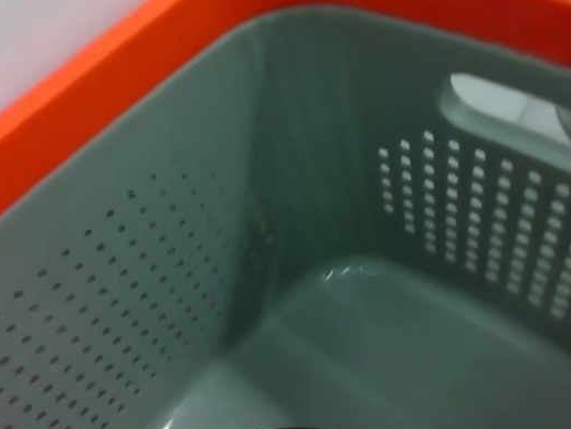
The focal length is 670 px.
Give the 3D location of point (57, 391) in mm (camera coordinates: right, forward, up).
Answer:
(-90, 266, -70)

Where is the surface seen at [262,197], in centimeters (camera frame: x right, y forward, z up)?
(-1.0, 29.8, 0.8)

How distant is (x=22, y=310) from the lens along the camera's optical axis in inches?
9.05

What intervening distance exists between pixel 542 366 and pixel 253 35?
0.653ft

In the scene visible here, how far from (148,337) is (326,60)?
142mm

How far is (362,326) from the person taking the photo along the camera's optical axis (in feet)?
1.119

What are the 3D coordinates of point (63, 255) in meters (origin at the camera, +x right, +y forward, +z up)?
(-0.076, 0.231, -0.014)

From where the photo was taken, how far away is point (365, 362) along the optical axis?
13.02 inches

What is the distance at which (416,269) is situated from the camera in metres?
0.339

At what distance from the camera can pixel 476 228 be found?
0.277 metres

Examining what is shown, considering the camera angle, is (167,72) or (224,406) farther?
(224,406)

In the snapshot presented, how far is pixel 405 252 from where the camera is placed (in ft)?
1.089

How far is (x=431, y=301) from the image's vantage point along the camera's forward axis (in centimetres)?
33.7

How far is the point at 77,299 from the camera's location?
0.247 meters

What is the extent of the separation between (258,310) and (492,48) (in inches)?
7.67

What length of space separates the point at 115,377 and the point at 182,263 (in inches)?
2.31

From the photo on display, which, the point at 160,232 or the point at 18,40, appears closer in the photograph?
the point at 18,40

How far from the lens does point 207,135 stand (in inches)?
9.82

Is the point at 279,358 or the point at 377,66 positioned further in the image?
the point at 279,358

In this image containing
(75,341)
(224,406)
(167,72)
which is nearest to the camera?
(167,72)

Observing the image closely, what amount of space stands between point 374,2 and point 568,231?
0.107 m

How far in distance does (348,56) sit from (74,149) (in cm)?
9.7

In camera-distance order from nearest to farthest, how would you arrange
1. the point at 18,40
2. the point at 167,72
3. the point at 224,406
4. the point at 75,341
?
the point at 18,40
the point at 167,72
the point at 75,341
the point at 224,406
